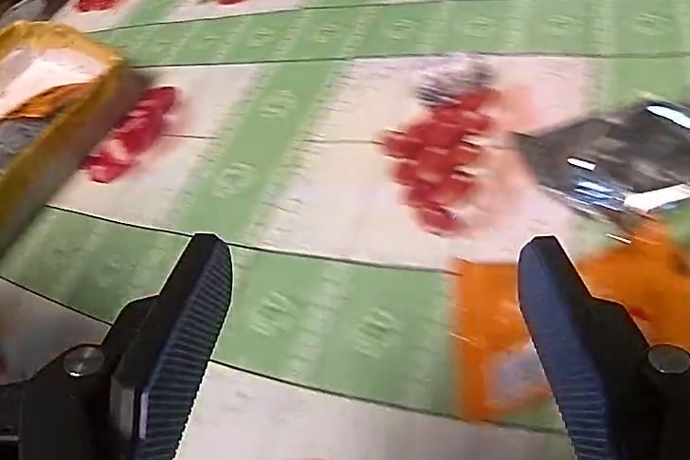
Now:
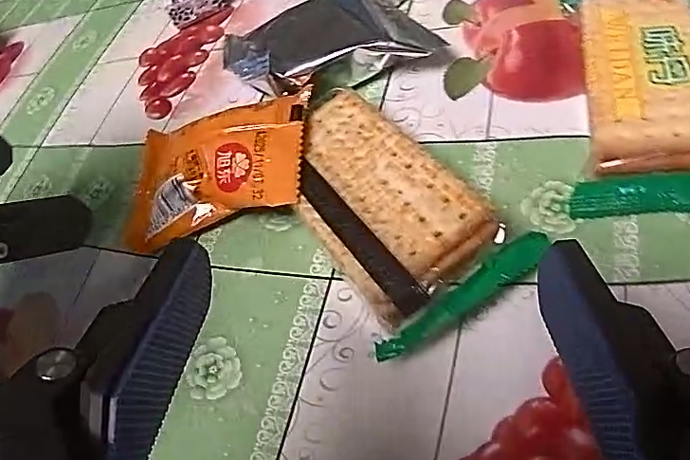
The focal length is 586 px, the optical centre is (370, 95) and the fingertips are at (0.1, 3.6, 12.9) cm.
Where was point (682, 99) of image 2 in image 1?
out of view
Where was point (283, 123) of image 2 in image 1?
[677, 282]
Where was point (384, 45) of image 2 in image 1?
out of view
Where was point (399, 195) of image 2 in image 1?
out of view
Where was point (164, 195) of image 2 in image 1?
[519, 359]
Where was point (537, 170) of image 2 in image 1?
out of view
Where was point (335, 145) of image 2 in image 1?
out of view
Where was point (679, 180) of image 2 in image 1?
out of view
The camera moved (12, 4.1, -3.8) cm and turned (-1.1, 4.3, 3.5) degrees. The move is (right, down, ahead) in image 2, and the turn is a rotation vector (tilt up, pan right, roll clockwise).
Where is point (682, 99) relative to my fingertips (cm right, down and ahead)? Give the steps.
In image 1: out of view, so can't triangulate
Depth ≈ 17.2 cm
Right of the camera ≈ 10.2 cm
Down from the camera ≈ 0.1 cm
From the fingertips = (right, down, depth) - fingertips = (10.2, 0.1, 17.2) - (0.1, 3.6, 12.9) = (10.1, -3.5, 4.3) cm
Is that point where the fingertips would close? no
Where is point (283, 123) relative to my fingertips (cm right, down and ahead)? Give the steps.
In image 1: (677, 282)
Lens distortion: too large to triangulate
Depth ≈ 21.0 cm
Right of the camera = (x - centre x) · depth / focal length = (283 - 370) · 21.0 / 586 = -3.1 cm
Down from the camera = (y - centre y) · depth / focal length = (123 - 95) · 21.0 / 586 = 1.0 cm
From the fingertips = (right, down, depth) - fingertips = (-3.1, 1.0, 21.0) - (0.1, 3.6, 12.9) = (-3.2, -2.6, 8.1) cm
Is that point where the fingertips would close? no
